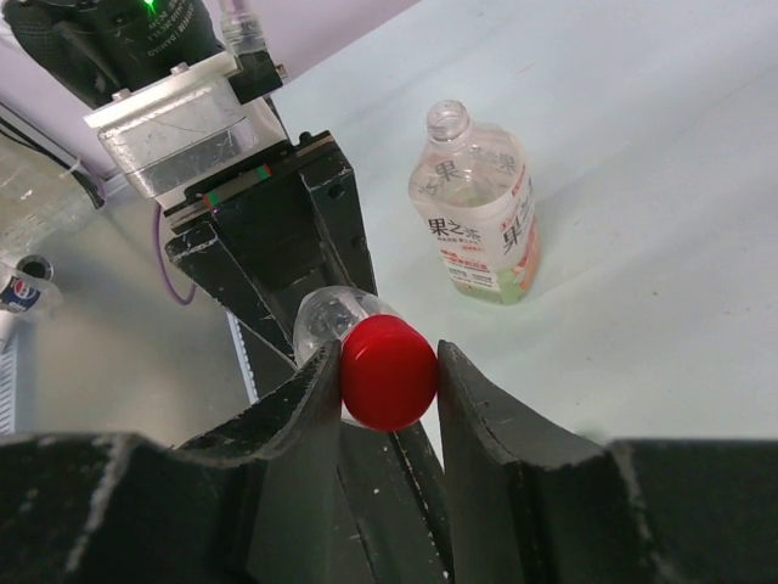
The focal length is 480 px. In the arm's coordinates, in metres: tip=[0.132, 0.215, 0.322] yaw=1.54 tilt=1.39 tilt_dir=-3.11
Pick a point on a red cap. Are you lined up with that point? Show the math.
Red cap: at (387, 364)
Spot straight below the gripper: (390, 348)
Offset right in the picture: about 0.003 m
Offset up in the picture: about -0.010 m
Picture right, in the arm's axes = (cos(yaw), sin(yaw)) = (cos(1.54), sin(1.54)) = (0.031, 1.000)
Picture up, in the arm's axes = (-sin(yaw), cos(yaw)) = (-1.000, 0.031)
Move = offset right * picture right + offset up * picture up = 0.003 * (0.031, 1.000) + (-0.010) * (-1.000, 0.031) = (0.010, 0.003) m
Target = tip + move = (0.132, 0.215) + (0.010, 0.003) = (0.142, 0.218) m
Distance to move = sqrt(0.010^2 + 0.003^2) = 0.010 m
Lined up (within 0.02 m)? 0.010 < 0.02, so yes
